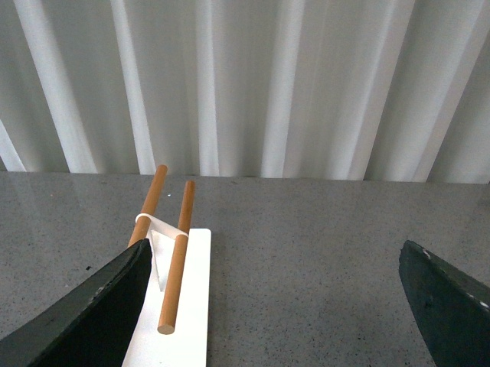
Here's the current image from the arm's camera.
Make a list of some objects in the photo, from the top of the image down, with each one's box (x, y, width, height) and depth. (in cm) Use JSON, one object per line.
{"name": "brown wooden rod", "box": [128, 165, 40, 82], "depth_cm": 32.5}
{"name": "brown wooden rod", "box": [158, 181, 37, 153], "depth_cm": 25.7}
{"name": "white rectangular board", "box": [122, 229, 89, 138], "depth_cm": 35.0}

